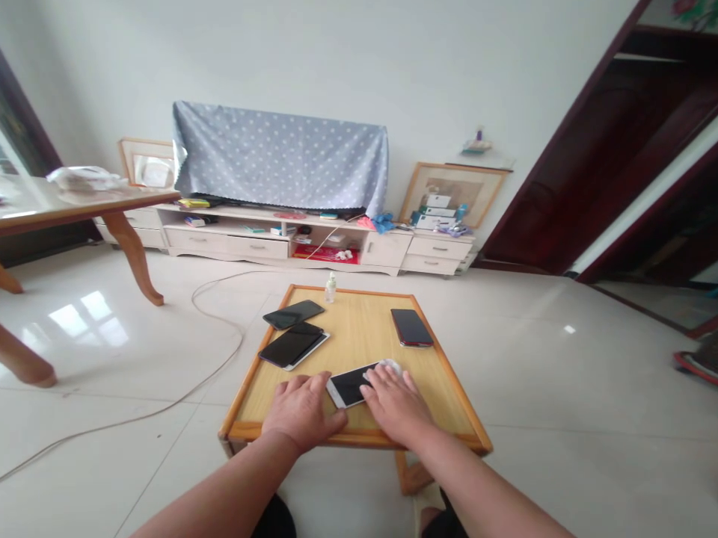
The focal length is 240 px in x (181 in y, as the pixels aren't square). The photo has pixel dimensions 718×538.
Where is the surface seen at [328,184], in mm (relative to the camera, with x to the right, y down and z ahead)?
(-222, -788, 1699)

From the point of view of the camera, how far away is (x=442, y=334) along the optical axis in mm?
1935

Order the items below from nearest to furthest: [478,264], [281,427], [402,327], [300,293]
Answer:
[281,427] < [402,327] < [300,293] < [478,264]

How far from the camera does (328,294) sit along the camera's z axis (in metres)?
0.710

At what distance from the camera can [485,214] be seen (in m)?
2.168

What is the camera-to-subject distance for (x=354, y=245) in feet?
7.240

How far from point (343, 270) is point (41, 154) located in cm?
247.3

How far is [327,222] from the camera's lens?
67.71 inches

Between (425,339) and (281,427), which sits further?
(425,339)

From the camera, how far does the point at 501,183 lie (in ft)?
6.596

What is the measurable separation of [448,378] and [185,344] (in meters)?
1.178

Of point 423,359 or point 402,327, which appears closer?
point 423,359

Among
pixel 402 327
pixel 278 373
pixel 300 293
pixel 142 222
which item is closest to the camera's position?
pixel 278 373

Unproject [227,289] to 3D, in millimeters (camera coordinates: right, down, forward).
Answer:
(-873, 183, 1509)

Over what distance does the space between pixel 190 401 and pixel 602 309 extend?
3.001 meters

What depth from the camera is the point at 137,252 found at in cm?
104.0

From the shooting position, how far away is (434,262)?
2003 millimetres

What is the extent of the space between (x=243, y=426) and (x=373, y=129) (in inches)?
74.82

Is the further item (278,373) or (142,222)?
(142,222)

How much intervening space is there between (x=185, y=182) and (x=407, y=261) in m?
1.856

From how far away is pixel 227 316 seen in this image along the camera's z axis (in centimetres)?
123.2

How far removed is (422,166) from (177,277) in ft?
6.994

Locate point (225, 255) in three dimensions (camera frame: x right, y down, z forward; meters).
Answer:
(-1.077, -0.141, 1.845)
